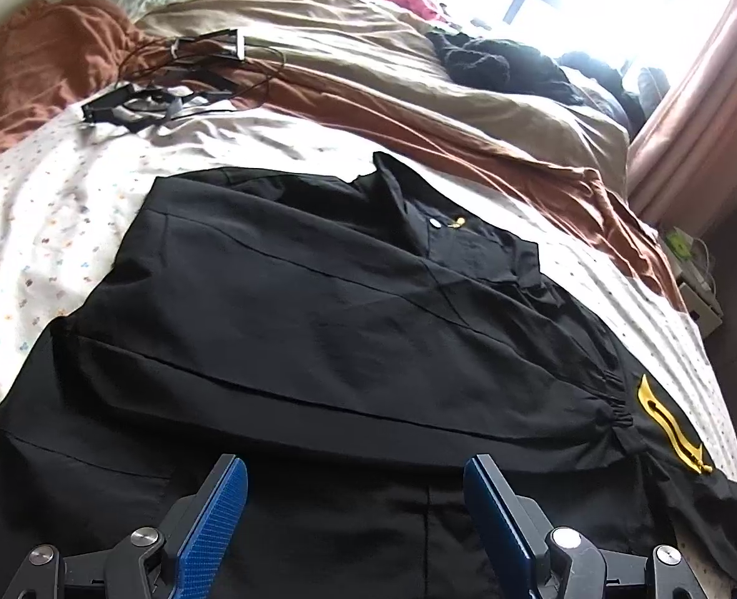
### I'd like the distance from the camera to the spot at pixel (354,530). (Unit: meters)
0.172

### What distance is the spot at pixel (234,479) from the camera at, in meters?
0.098

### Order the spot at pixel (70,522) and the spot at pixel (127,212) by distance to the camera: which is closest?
spot at pixel (70,522)

